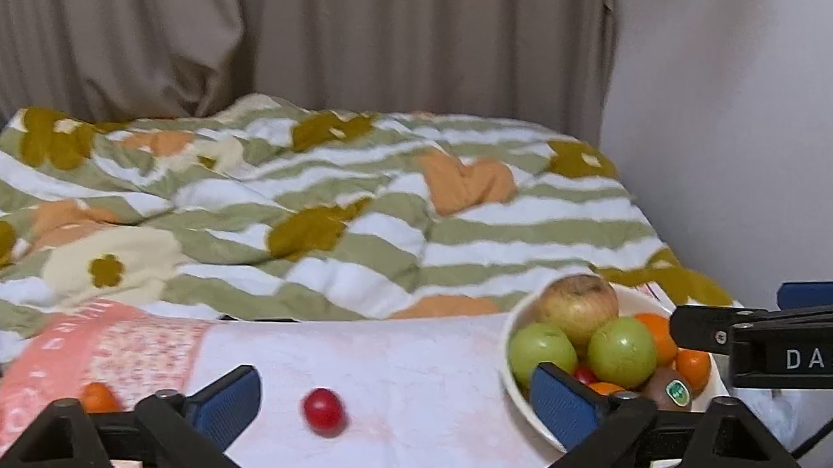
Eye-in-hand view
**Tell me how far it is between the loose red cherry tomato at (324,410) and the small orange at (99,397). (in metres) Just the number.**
0.183

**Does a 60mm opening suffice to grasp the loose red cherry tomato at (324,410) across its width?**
yep

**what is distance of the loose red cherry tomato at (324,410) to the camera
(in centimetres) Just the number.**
32.0

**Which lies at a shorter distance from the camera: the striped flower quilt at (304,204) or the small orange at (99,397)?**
small orange

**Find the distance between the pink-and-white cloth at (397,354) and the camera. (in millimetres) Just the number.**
391

